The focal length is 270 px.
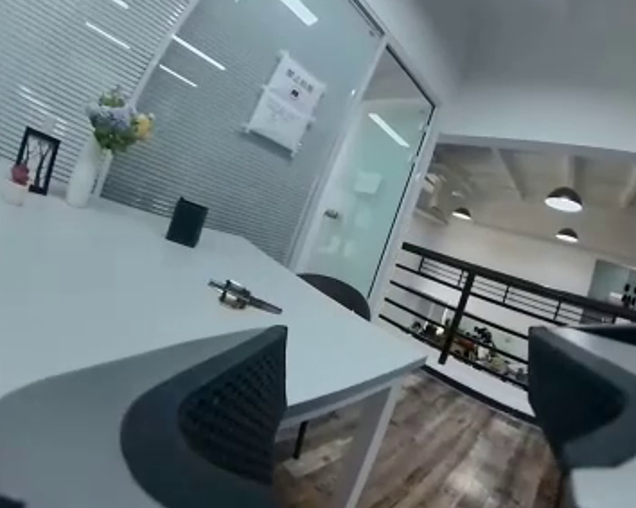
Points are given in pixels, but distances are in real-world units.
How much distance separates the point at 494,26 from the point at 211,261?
3.199 metres

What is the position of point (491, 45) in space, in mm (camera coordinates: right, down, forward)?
(1715, -2227, 1940)

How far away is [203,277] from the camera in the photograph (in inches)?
25.91

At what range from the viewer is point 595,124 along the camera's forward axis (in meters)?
1.225

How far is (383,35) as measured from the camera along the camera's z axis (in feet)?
4.965

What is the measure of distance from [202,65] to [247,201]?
70.7 centimetres

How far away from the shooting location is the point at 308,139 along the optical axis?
1.557m

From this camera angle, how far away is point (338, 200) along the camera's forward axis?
6.406ft

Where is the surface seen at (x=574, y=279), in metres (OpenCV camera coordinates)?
(5.718, 0.871, 4.498)

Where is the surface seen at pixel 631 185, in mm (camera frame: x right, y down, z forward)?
(5947, -1084, 2867)

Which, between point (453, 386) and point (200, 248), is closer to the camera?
point (200, 248)

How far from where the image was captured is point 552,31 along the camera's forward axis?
1.380m

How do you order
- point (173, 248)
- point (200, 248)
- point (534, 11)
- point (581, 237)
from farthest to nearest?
1. point (581, 237)
2. point (534, 11)
3. point (200, 248)
4. point (173, 248)

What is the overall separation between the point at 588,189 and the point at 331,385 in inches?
270.08

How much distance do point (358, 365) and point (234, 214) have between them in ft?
3.911

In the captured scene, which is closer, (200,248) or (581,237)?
(200,248)

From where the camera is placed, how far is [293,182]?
5.284 feet

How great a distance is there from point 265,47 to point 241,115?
380 mm

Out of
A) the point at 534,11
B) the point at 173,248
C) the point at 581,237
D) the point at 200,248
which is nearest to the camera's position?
the point at 173,248

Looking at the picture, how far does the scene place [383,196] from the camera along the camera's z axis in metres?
2.213

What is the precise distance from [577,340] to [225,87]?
1.506 metres

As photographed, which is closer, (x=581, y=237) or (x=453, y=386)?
(x=453, y=386)

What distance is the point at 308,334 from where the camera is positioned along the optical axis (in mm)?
544
